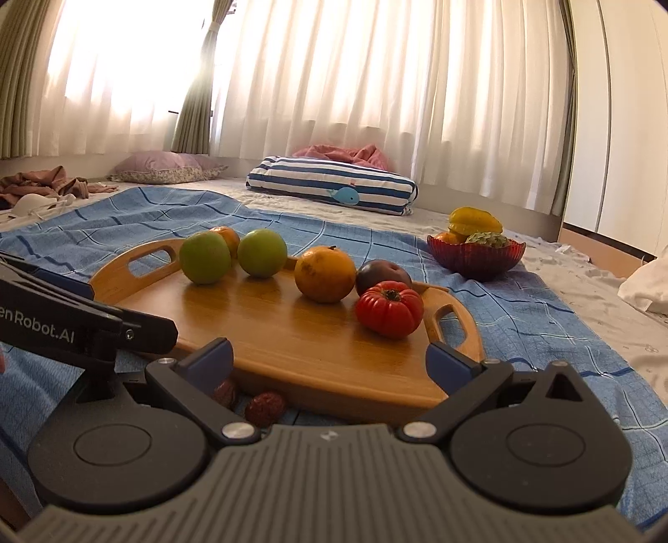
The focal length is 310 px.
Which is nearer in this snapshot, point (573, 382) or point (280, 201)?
point (573, 382)

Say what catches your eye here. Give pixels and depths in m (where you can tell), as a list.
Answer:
- ribbed red tomato (389, 308): 0.268 m
- wooden tray (292, 347): 0.244 m
- dark plum (382, 272): 0.337 m
- red glass bowl (476, 255)

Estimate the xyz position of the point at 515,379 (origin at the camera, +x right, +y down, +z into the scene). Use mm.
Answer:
(55, 33, 76)

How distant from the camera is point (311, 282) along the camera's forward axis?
31.4 centimetres

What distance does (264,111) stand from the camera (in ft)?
5.59

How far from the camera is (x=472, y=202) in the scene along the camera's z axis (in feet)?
5.30

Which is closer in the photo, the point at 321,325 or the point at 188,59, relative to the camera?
the point at 321,325

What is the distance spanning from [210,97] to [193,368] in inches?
78.89

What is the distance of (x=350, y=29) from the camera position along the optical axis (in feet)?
4.81

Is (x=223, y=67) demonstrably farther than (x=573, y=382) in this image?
Yes

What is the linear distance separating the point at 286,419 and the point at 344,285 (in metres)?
0.17

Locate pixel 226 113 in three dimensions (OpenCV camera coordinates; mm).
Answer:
(-655, -965, 1733)

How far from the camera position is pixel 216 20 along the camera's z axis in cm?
142.0

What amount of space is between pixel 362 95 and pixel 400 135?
0.33 metres

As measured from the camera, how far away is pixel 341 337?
0.27 metres

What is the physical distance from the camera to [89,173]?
3.676 feet

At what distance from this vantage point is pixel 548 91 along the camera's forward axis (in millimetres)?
1306

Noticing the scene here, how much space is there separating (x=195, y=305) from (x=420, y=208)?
5.196 feet
